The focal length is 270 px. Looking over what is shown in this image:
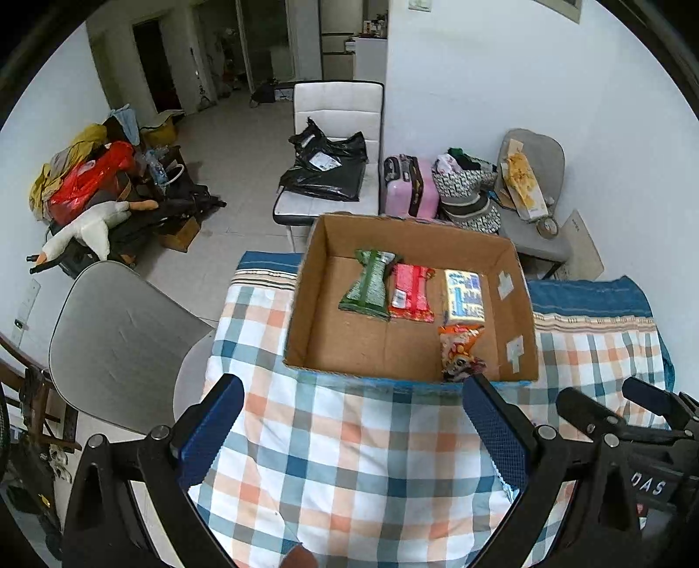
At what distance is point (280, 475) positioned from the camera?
305 millimetres

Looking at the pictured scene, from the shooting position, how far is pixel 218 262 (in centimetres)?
140.6

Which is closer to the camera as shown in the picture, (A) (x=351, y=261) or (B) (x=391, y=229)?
(B) (x=391, y=229)

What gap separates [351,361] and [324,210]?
0.748 metres

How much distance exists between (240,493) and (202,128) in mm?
3667

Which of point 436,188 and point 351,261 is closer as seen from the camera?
point 351,261

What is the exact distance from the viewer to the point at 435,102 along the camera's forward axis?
881 mm

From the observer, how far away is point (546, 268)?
3.670 ft

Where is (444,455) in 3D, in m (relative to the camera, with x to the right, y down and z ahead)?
(0.134, 0.230, 0.325)

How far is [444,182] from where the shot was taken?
921 millimetres

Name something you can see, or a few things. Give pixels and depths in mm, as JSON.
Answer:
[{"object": "red packet", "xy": [411, 293], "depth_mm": 429}, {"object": "orange snack bag", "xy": [461, 350], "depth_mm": 355}, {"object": "open brown cardboard box", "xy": [411, 350], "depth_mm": 409}, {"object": "green packet", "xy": [367, 284], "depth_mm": 418}, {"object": "white-blue tissue pack", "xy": [464, 297], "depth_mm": 400}]

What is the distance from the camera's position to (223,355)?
1.304 feet

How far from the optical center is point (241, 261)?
51.7 centimetres

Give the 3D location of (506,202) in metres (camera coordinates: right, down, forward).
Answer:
(0.708, -0.435, 1.031)

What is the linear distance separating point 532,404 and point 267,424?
43.0 cm

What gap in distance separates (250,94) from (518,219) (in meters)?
4.168

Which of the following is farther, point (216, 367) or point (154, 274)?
point (154, 274)

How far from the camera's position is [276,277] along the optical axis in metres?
0.474
